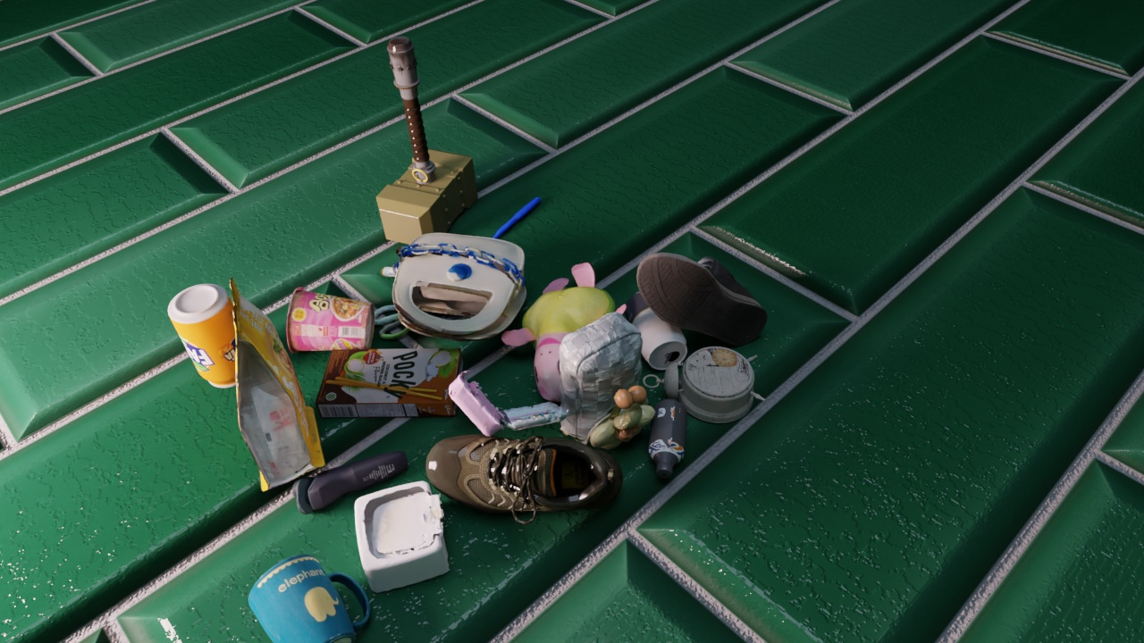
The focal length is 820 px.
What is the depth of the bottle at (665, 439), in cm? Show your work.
Edge pixels: (672, 398), (663, 481)
True size across the line of sight ≈ 10.6 cm
Size in pixels = √((672 − 663)² + (481 − 398)²) = 83 px
Distance = focal length × true size / size in pixels = 820 × 10.6 / 83 = 104.7 cm
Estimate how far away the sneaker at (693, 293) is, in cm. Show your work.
Edge pixels: (636, 274), (767, 319)
True size across the line of sight ≈ 19.7 cm
Size in pixels = √((767 − 636)² + (319 − 274)²) = 139 px
Distance = focal length × true size / size in pixels = 820 × 19.7 / 139 = 116.2 cm
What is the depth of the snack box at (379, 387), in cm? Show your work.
Edge pixels: (323, 375), (458, 375)
True size across the line of sight ≈ 18.8 cm
Size in pixels = 458 − 323 = 135 px
Distance = focal length × true size / size in pixels = 820 × 18.8 / 135 = 114.2 cm
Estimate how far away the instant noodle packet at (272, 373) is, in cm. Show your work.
Edge pixels: (229, 279), (299, 476)
True size across the line of sight ≈ 25.9 cm
Size in pixels = √((299 − 229)² + (476 − 279)²) = 209 px
Distance = focal length × true size / size in pixels = 820 × 25.9 / 209 = 101.6 cm
